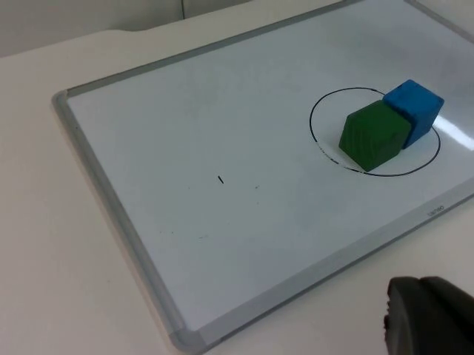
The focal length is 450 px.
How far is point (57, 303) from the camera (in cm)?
41.0
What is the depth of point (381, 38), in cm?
68.8
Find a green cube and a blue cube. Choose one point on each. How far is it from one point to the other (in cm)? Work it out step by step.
Green cube: at (375, 132), depth ~ 48.0 cm
Blue cube: at (412, 100), depth ~ 51.1 cm
Gap in the image plane ~ 6.3 cm
Depth gap = 51.1 - 48.0 = 3.1 cm
Distance = sqrt(gap in the image plane**2 + depth gap**2) = sqrt(6.3**2 + 3.1**2) = 7.0 cm
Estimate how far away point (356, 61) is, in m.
0.648
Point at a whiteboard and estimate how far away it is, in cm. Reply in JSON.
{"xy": [235, 214], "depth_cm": 47.2}
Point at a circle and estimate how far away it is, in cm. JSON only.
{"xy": [329, 148], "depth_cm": 53.6}
